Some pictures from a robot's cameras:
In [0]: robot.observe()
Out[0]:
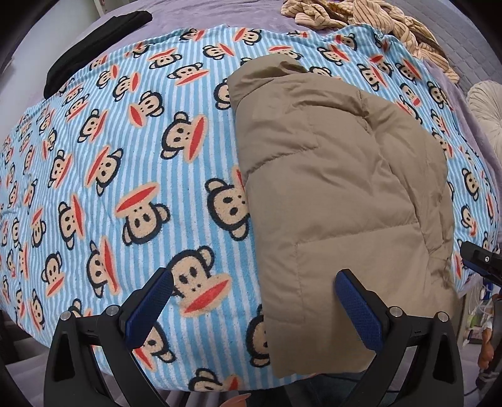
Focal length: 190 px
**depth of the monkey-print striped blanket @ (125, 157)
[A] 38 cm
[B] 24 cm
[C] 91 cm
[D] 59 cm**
[B]

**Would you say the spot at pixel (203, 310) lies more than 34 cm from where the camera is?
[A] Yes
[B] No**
[B]

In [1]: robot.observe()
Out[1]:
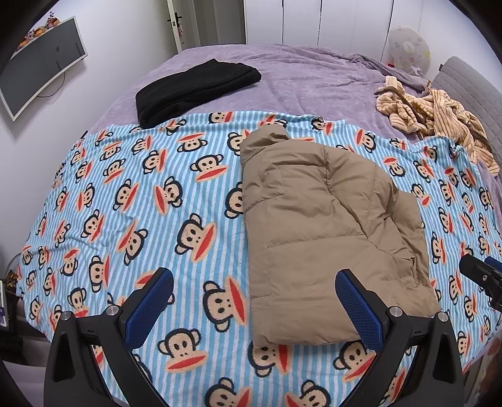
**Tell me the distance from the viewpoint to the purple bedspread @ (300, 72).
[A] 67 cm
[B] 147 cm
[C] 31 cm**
[A]

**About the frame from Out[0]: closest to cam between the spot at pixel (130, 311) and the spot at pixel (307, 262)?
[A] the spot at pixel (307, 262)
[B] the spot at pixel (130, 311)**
[B]

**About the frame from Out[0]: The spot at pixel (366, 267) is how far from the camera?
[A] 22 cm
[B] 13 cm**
[B]

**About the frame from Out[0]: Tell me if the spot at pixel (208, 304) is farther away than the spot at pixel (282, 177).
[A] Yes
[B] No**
[A]

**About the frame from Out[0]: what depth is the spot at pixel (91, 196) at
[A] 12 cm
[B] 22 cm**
[B]

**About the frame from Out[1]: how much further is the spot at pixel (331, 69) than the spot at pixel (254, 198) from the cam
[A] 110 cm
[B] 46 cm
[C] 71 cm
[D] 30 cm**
[B]

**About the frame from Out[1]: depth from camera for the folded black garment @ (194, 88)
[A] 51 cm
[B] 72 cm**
[A]

